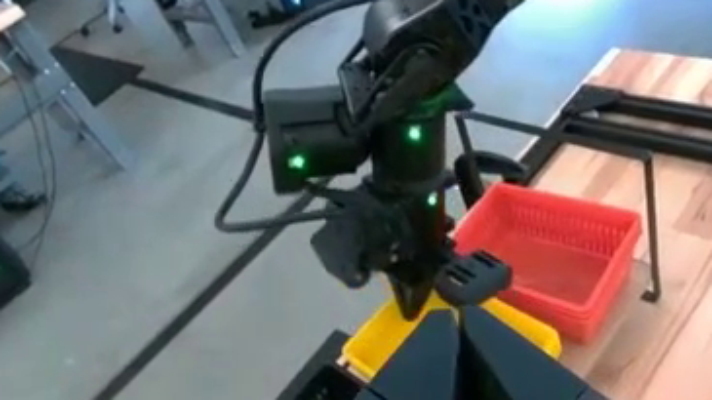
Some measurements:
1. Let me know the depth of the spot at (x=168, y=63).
4.01 m
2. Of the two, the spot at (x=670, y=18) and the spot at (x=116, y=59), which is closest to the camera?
the spot at (x=670, y=18)
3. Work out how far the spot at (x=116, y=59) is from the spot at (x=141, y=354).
2.82 m
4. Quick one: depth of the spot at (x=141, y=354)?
2.17 m
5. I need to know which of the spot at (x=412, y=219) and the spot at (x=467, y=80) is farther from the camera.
the spot at (x=467, y=80)
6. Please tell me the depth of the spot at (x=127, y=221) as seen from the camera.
2.84 m
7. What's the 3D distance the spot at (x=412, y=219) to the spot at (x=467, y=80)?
2.32 m
